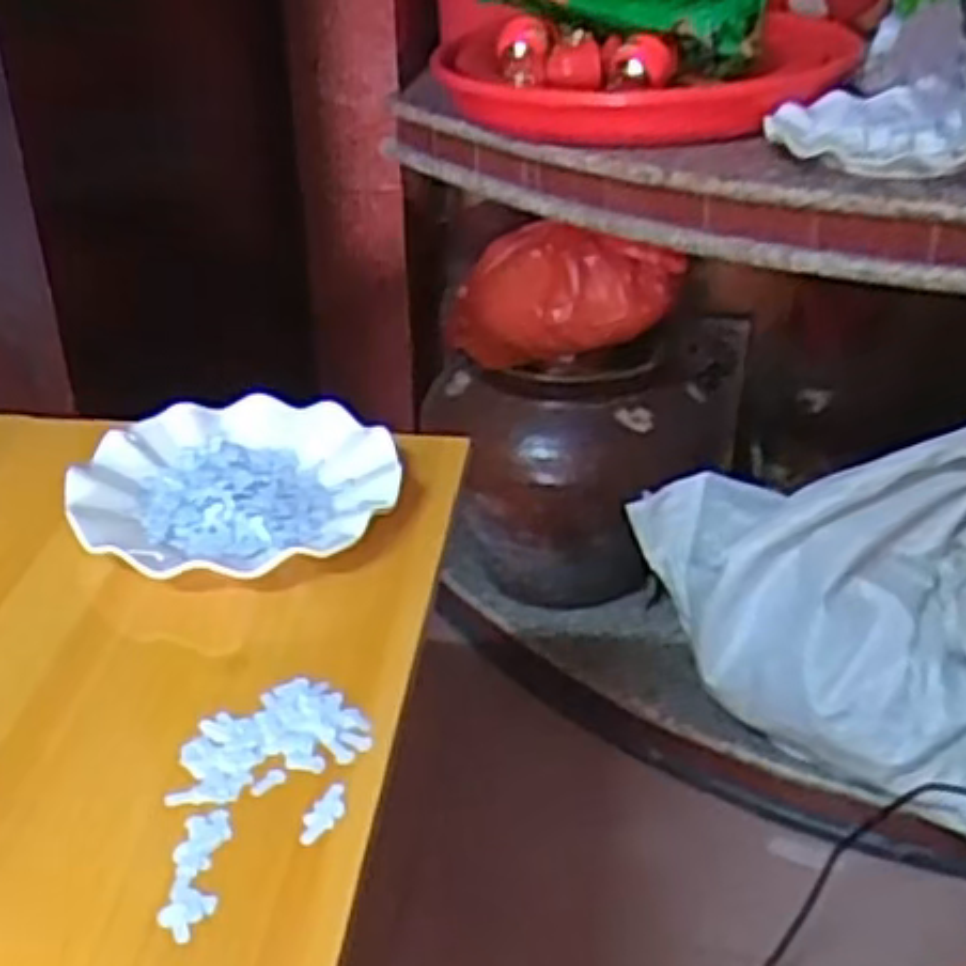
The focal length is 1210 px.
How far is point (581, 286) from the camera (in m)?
1.128
